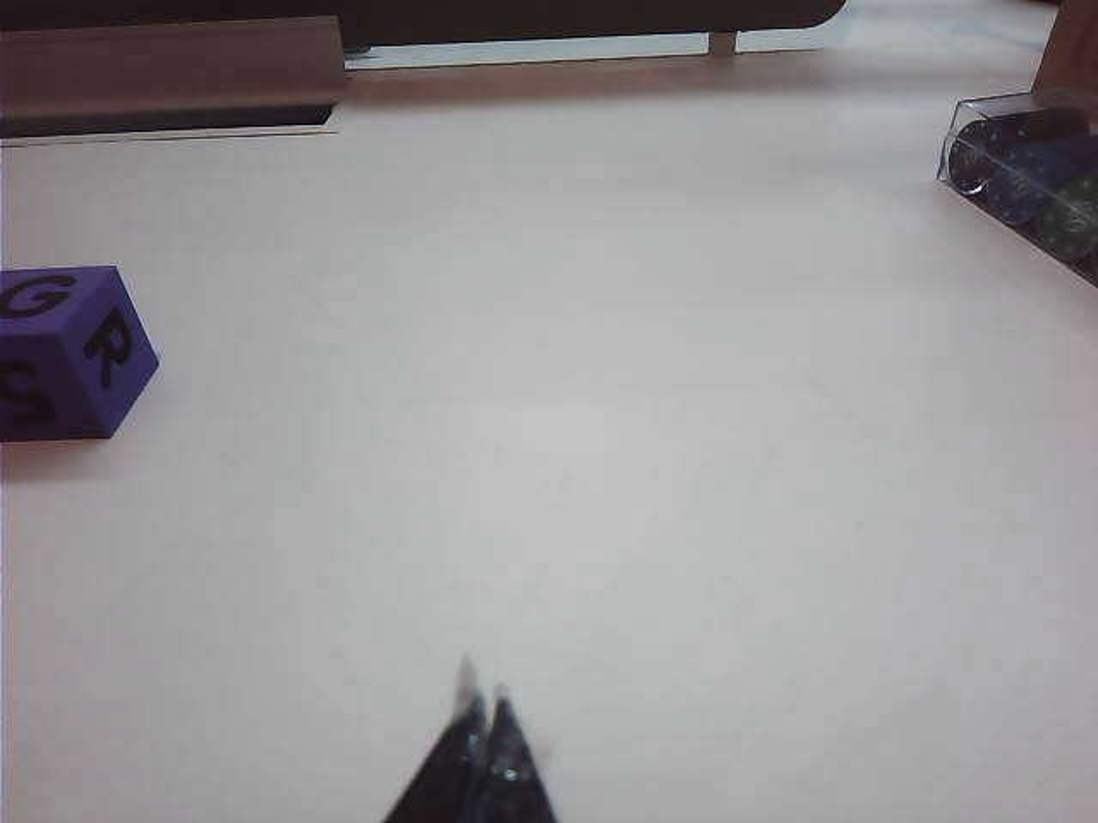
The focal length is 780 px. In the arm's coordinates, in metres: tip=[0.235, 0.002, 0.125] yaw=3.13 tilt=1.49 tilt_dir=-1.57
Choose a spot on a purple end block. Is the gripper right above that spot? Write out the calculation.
Purple end block: pixel (78, 360)
Where the gripper would land: below the picture
Gap right in the picture ≈ -0.179 m
Gap up in the picture ≈ 0.187 m
Picture right, in the arm's axes = (cos(yaw), sin(yaw)) = (cos(3.13), sin(3.13)) = (-1.000, 0.012)
Picture up, in the arm's axes = (-sin(yaw), cos(yaw)) = (-0.012, -1.000)
Move = gap right · picture right + gap up · picture up = -0.179 · (-1.000, 0.012) + 0.187 · (-0.012, -1.000) = (0.177, -0.189) m
New position = tip + move = (0.235, 0.002) + (0.177, -0.189) = (0.412, -0.187) m
Length of the move = √(0.177² + (-0.189)²) = 0.259 m
Lined up (within 0.02 m)? 0.259 ≥ 0.02, so no
